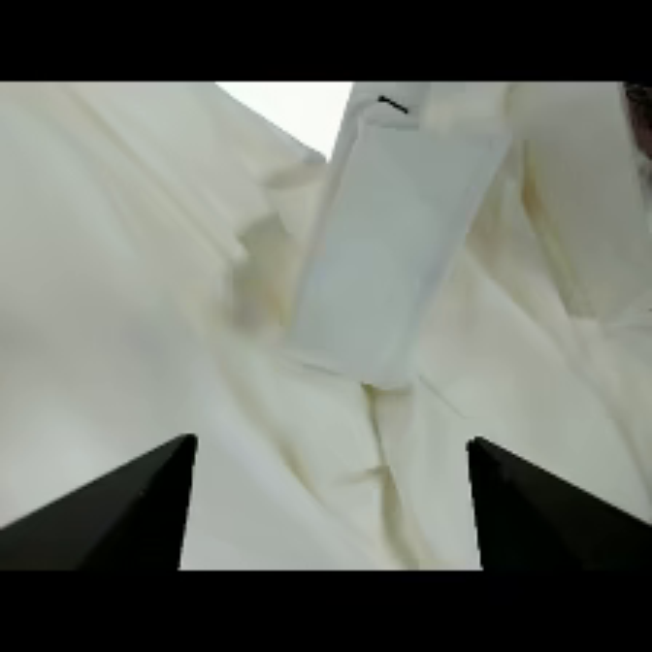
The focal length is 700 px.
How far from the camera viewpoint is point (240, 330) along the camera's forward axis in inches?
13.26

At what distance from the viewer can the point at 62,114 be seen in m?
0.306

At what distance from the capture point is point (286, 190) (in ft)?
1.133

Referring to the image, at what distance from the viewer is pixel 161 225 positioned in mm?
322

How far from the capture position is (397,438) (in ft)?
1.203

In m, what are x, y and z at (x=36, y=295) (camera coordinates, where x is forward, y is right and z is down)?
(0.299, -0.116, -0.019)

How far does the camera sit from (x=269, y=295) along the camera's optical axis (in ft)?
1.117

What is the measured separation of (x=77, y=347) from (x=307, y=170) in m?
0.141

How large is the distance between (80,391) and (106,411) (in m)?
0.015

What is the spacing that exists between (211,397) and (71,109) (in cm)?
14.3

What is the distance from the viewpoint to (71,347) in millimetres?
305

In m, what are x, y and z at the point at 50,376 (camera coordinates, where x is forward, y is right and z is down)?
(0.302, -0.111, 0.016)

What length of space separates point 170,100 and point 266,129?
1.89 inches

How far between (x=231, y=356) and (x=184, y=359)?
0.023 m

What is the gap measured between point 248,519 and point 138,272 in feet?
0.429

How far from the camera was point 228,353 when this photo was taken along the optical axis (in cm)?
33.5

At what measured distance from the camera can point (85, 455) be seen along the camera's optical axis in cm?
30.7

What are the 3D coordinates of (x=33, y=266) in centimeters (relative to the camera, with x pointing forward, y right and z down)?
(29.8, -11.7, -3.2)
